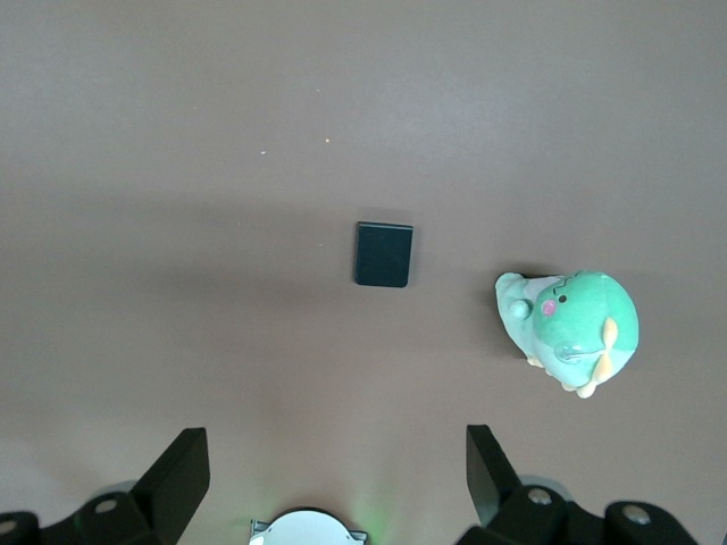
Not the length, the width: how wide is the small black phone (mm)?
73 millimeters
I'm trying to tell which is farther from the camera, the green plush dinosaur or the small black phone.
the small black phone
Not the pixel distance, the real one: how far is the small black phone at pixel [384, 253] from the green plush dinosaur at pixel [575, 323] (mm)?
246 millimeters
